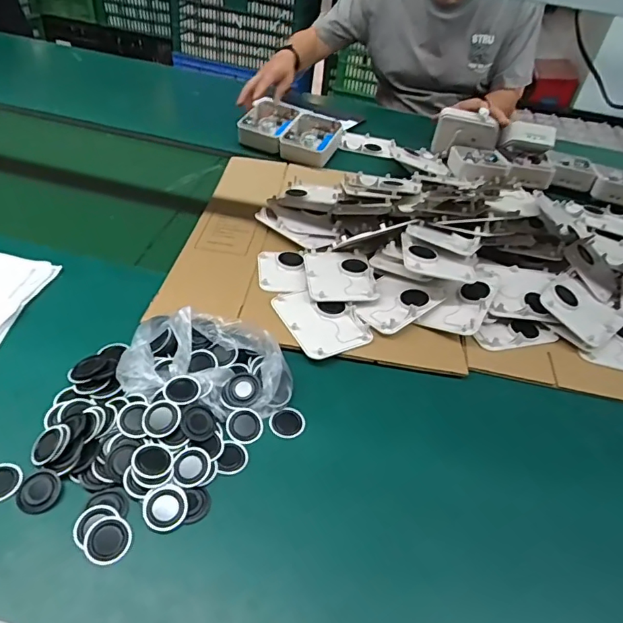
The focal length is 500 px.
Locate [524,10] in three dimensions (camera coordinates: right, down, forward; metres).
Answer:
(0.501, -0.708, 1.172)

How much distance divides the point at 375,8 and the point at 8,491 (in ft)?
4.28

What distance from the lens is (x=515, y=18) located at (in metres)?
1.19

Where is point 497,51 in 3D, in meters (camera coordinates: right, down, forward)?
(0.469, -0.656, 1.256)

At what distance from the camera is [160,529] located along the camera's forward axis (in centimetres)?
45.6

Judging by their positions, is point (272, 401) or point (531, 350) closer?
point (272, 401)

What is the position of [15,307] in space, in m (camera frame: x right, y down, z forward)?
(-0.374, -0.005, 0.628)

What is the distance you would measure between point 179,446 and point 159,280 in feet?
0.94

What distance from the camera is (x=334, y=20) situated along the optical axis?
129.5 centimetres

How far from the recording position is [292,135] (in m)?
1.02

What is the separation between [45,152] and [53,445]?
32.82 inches

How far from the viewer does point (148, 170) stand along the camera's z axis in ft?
3.45

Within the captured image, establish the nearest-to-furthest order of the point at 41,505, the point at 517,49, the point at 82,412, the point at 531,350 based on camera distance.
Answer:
the point at 41,505 < the point at 82,412 < the point at 531,350 < the point at 517,49

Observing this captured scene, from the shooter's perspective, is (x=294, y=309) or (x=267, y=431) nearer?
(x=267, y=431)

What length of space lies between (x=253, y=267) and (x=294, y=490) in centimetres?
35.0

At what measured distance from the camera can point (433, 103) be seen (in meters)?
1.33

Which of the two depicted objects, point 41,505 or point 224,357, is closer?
point 41,505

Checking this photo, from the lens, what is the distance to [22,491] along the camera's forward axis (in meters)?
0.47

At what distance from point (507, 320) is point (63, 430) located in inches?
22.33

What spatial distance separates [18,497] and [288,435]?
26.5 centimetres

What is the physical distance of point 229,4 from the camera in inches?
91.44

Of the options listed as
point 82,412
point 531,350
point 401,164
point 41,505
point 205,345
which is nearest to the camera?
point 41,505

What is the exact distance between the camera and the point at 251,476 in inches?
20.25
